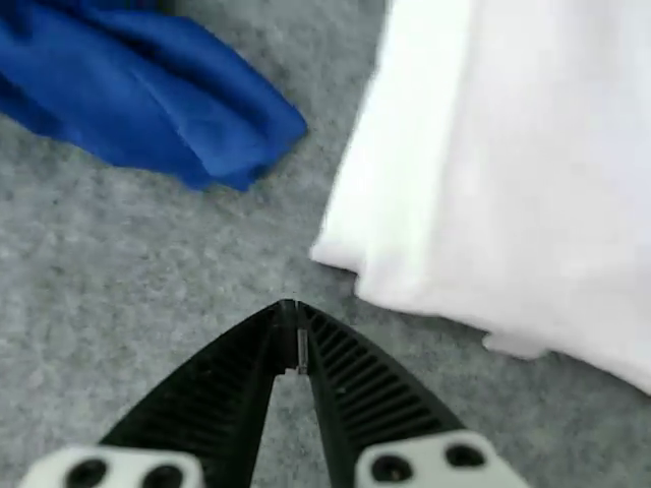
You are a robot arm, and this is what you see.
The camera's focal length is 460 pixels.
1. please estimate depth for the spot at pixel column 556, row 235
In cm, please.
Depth: 14.1 cm.
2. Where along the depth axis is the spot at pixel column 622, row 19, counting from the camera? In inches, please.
5.1 in or so.
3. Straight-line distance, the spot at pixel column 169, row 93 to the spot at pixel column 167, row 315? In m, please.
approx 0.076 m
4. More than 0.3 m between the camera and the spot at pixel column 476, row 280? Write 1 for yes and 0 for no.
0
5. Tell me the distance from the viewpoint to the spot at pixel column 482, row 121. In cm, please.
Depth: 13.5 cm.
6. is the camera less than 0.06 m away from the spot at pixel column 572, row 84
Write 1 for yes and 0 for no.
0
